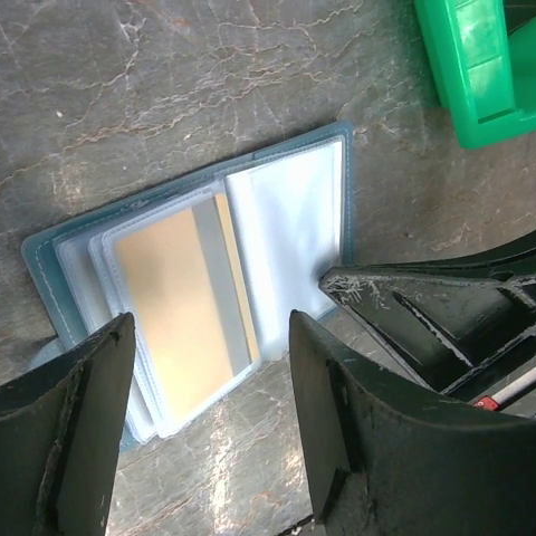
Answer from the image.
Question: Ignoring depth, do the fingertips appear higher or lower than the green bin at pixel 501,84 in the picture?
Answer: lower

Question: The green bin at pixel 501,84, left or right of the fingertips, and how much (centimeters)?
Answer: right 14

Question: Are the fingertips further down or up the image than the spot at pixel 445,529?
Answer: up

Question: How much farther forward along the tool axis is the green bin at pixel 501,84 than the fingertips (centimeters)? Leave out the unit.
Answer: 13

